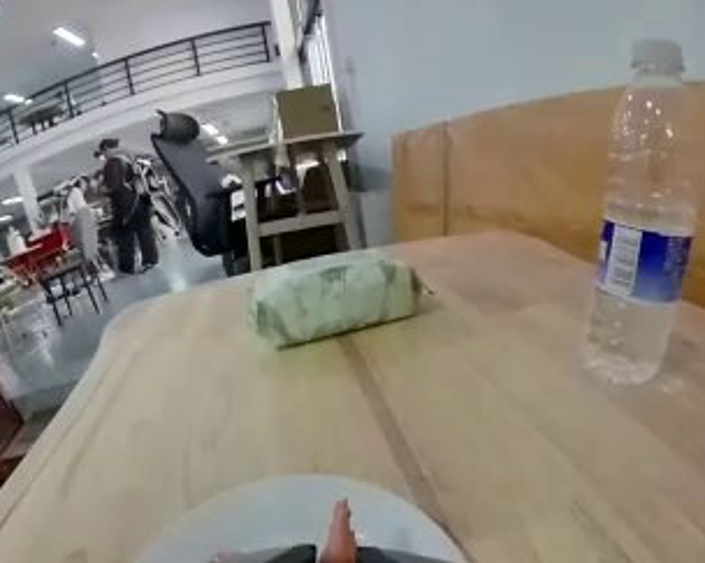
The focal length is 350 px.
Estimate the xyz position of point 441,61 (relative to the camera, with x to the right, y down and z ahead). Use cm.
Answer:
(27.1, -69.6, 105.5)

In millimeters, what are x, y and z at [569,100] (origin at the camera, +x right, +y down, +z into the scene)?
(373, -336, 565)

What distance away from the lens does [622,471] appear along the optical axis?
144 millimetres

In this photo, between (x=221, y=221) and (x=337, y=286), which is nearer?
(x=337, y=286)

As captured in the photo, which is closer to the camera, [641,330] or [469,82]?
[641,330]

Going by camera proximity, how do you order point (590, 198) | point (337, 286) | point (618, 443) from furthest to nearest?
point (590, 198)
point (337, 286)
point (618, 443)

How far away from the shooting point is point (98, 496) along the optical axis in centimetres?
16.7

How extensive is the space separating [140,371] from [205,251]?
1774 millimetres

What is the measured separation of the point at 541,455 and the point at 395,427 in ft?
0.30

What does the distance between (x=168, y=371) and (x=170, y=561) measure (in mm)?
240

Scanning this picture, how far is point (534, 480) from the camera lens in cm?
15.1

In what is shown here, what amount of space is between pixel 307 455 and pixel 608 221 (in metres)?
0.25

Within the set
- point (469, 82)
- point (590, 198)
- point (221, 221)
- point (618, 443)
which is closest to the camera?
point (618, 443)

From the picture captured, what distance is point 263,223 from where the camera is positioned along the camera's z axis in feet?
4.98

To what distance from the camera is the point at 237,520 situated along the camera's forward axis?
0.459 feet

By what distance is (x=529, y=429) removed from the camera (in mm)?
189

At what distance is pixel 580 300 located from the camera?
369mm

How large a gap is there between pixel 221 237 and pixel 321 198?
2.825 feet

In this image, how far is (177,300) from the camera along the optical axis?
0.59m

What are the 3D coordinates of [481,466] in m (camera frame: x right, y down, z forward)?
(0.072, 0.098, 0.167)

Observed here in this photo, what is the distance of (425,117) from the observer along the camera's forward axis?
1.24 metres

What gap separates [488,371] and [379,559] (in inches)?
8.02
